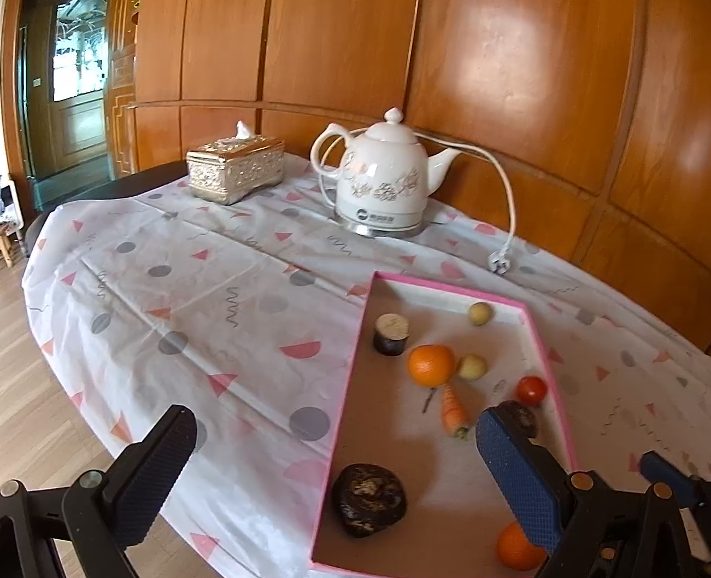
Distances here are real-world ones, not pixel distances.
Give me the direct distance from pixel [247, 474] to pixel [459, 89]. About 0.617 meters
Tell me how far it is between pixel [104, 380] and pixel [98, 194]. About 0.560 meters
Out of pixel [98, 194] and pixel [459, 89], which one is the farther away? Pixel [98, 194]
Of pixel [445, 366] and pixel [251, 85], which lies nearer to the camera? Pixel [445, 366]
Along the viewing direction, how far away is pixel [247, 474]? About 0.195 meters
Estimate the distance from the camera to pixel [104, 380]. About 0.240 meters
I want to know how far pixel [203, 302] is from the camera. About 0.336 meters
How far is pixel [445, 366] from pixel [251, 85]? About 0.791 meters
